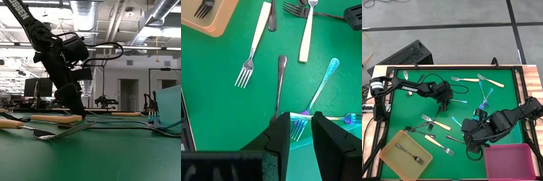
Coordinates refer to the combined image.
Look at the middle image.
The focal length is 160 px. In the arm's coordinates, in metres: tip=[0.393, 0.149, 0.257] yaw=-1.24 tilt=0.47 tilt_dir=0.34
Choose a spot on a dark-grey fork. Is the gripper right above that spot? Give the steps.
Dark-grey fork: pixel (280, 82)
Spot straight below the gripper: (290, 112)
Offset right in the image ≈ -0.022 m
Offset up in the image ≈ 0.067 m
Image right, in the arm's axes = (cos(yaw), sin(yaw)) = (cos(-1.24), sin(-1.24)) = (0.325, -0.946)
Image up, in the arm's axes = (-sin(yaw), cos(yaw)) = (0.946, 0.325)
Move = offset right × image right + offset up × image up = -0.022 × (0.325, -0.946) + 0.067 × (0.946, 0.325) = (0.056, 0.043) m
Target = tip + move = (0.393, 0.149) + (0.056, 0.043) = (0.449, 0.192) m
Distance to move = √(0.056² + 0.043²) = 0.071 m
Lined up (within 0.02 m)? 0.071 ≥ 0.02, so no
